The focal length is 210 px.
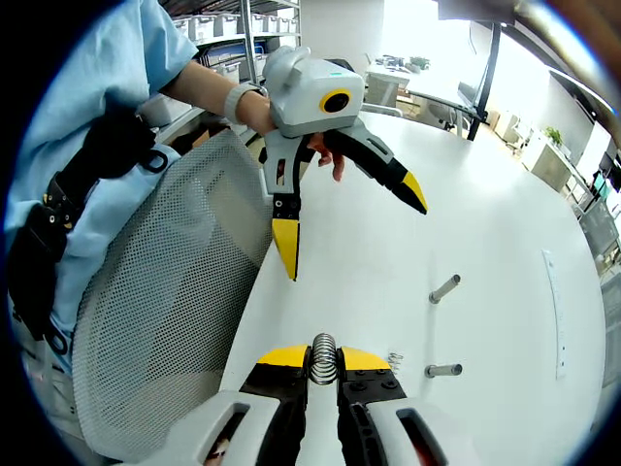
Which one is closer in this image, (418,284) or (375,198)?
(418,284)

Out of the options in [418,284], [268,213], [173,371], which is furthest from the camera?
[268,213]

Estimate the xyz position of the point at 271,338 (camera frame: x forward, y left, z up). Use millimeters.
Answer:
(213, 55, -103)

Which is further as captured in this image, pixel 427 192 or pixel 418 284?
pixel 427 192

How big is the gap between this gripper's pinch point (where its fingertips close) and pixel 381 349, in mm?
115

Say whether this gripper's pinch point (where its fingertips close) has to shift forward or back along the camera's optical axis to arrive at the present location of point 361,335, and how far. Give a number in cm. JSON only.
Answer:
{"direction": "forward", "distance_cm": 8.9}

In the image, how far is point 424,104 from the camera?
2.06 metres

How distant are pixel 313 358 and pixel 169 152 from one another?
0.912 ft

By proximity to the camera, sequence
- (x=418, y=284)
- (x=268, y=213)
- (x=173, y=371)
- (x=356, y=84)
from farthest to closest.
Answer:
1. (x=268, y=213)
2. (x=418, y=284)
3. (x=173, y=371)
4. (x=356, y=84)

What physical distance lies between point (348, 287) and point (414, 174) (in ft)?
0.94

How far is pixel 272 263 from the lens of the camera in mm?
265

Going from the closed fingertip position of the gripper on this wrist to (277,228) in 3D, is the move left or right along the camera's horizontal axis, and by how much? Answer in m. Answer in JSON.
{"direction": "left", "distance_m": 0.039}

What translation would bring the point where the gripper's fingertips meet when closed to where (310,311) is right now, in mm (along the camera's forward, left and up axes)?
(105, 15, -12)

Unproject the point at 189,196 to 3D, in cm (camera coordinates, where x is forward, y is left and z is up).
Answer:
(21.3, 16.1, 6.3)

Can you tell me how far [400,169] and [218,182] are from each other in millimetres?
226

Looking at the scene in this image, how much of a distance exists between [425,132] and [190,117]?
4.329ft

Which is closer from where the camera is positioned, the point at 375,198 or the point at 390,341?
the point at 390,341

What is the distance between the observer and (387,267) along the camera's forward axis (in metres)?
0.26

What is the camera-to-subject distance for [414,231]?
11.49 inches

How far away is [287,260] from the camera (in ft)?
0.55

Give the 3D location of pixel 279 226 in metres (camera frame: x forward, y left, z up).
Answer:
(0.165, 0.032, 0.017)

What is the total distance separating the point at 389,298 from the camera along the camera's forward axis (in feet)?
0.78

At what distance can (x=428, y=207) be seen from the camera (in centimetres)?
32.1

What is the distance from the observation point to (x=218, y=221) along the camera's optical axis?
0.834 feet

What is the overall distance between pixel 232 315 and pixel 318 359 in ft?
0.68

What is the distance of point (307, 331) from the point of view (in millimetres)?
218

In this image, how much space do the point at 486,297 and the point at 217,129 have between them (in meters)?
2.15
